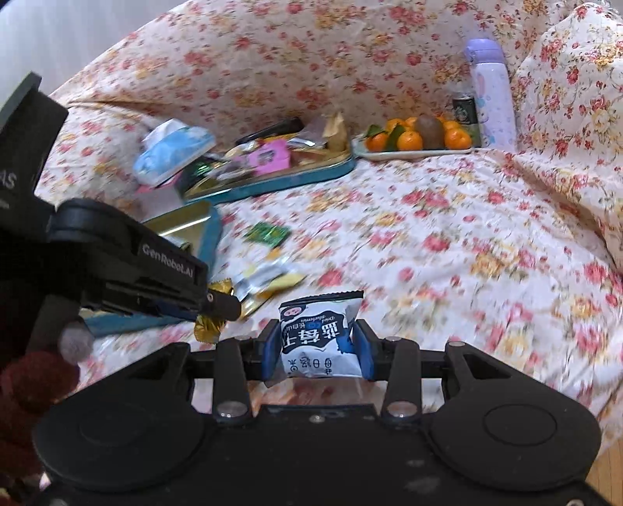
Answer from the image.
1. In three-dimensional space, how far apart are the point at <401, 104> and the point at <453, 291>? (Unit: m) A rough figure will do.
0.40 m
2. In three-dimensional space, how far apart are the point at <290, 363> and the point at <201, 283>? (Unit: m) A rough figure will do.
0.06 m
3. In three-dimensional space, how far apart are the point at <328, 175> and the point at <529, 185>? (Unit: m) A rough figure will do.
0.29 m
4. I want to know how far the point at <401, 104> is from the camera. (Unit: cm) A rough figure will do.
I'd say 47 cm.
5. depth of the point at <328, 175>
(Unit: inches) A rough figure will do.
About 16 in from the camera.
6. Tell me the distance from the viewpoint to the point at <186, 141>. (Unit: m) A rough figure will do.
The depth is 0.47 m.
